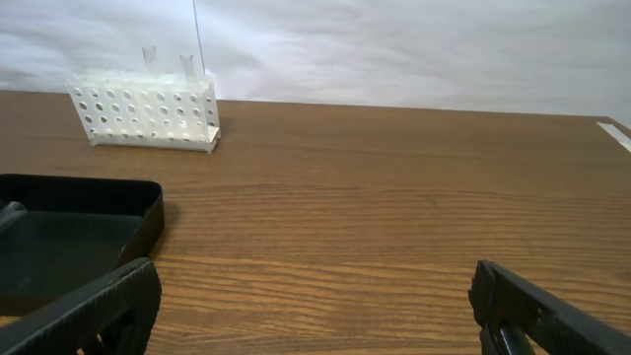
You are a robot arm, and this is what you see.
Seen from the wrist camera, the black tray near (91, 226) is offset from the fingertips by 23.7 cm to the left.
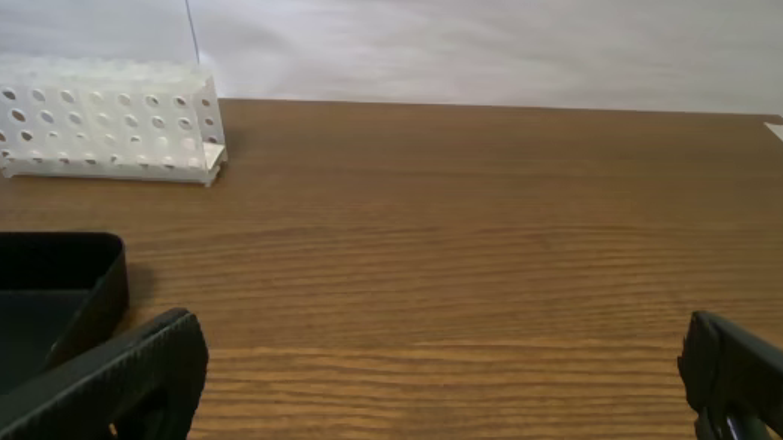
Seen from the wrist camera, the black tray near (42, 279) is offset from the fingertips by 26.6 cm to the left.
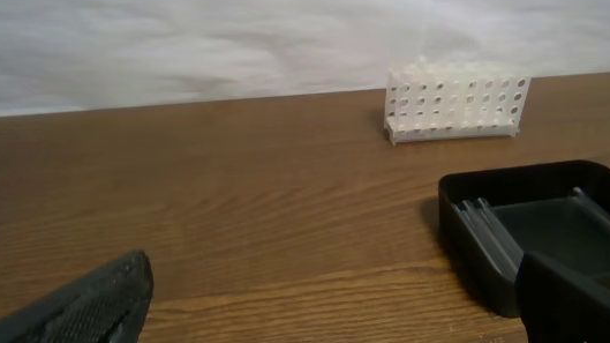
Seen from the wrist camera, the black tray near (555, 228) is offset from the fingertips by 20.9 cm to the right.
